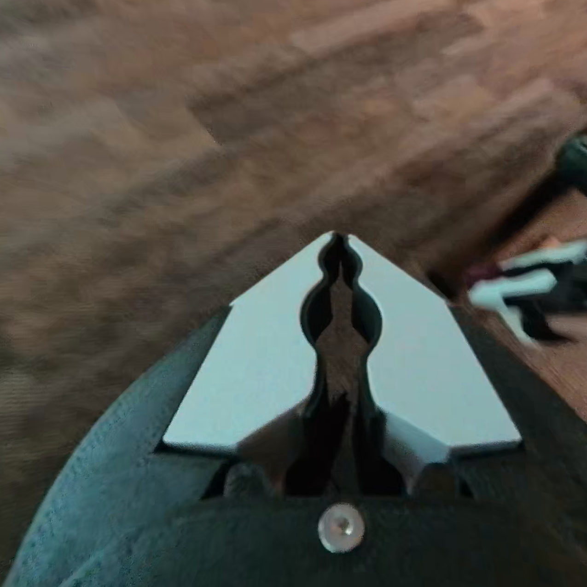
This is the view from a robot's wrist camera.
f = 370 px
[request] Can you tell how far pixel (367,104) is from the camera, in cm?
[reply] The camera is 93.8 centimeters from pixel (367,104).
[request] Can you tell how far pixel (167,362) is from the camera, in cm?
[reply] The camera is 8.6 centimeters from pixel (167,362).
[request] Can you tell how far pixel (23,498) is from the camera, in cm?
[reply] The camera is 59.2 centimeters from pixel (23,498).
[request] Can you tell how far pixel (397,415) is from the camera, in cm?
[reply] The camera is 6.8 centimeters from pixel (397,415).
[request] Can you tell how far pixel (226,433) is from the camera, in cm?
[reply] The camera is 7.0 centimeters from pixel (226,433).
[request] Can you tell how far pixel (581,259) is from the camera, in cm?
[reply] The camera is 23.6 centimeters from pixel (581,259).
